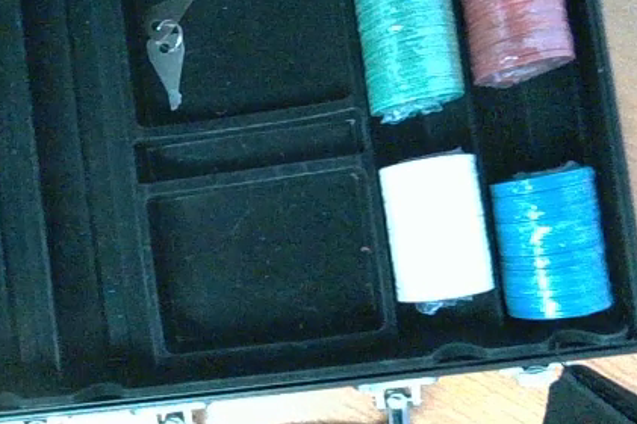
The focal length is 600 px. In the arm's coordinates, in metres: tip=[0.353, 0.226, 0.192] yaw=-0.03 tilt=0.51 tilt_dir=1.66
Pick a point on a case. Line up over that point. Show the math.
Case: pixel (126, 252)
Where the gripper would land: (288, 279)
Offset right in the picture ≈ -0.073 m
Offset up in the picture ≈ 0.012 m
Picture right, in the arm's axes = (cos(yaw), sin(yaw)) = (cos(-0.03), sin(-0.03)) = (1.000, -0.030)
Picture up, in the arm's axes = (-sin(yaw), cos(yaw)) = (0.030, 1.000)
Move = offset right * picture right + offset up * picture up = -0.073 * (1.000, -0.030) + 0.012 * (0.030, 1.000) = (-0.073, 0.014) m
New position = tip + move = (0.353, 0.226) + (-0.073, 0.014) = (0.280, 0.240) m
Distance to move = sqrt((-0.073)^2 + 0.014^2) = 0.074 m
Lined up before moving (within 0.02 m)? 0.074 >= 0.02, so no
